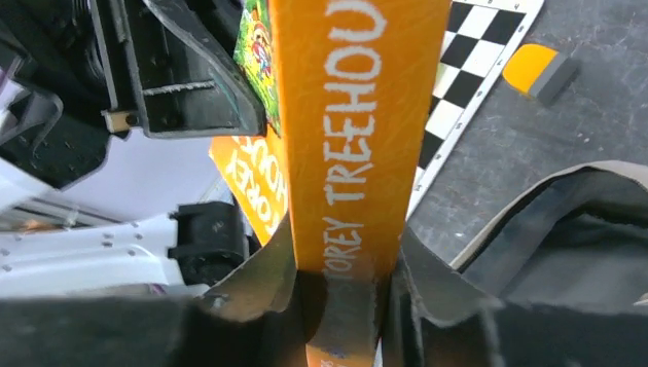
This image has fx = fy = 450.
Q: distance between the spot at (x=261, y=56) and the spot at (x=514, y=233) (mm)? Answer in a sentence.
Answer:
I'd say 190 millimeters.
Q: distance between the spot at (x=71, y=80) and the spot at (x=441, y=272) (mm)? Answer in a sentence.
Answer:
I'd say 297 millimeters.
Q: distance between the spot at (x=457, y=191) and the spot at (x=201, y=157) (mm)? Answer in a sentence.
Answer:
I'd say 518 millimeters.
